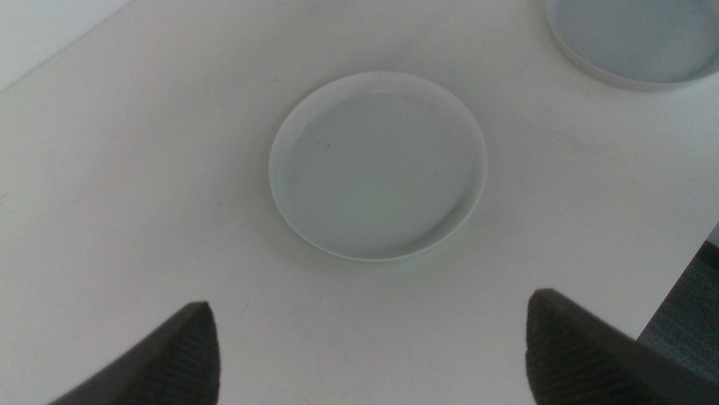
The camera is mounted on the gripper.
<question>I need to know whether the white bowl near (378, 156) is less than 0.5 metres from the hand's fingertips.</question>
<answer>yes</answer>
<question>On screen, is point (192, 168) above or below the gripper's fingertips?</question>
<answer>above</answer>
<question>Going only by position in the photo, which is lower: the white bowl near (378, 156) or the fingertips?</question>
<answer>the fingertips</answer>
